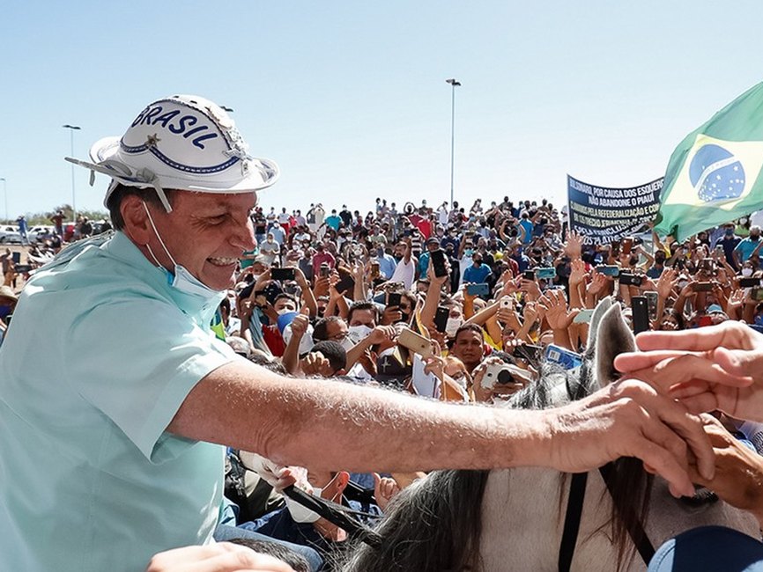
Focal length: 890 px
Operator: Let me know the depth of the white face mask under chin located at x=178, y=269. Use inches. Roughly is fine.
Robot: 53 in
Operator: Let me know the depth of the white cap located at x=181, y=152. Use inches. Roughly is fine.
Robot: 52 in
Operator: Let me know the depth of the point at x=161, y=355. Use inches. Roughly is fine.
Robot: 42 in
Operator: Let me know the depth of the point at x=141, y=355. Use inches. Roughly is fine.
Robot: 43 in
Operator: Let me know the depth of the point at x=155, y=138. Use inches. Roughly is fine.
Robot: 52 in
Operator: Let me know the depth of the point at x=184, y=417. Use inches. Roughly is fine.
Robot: 42 in
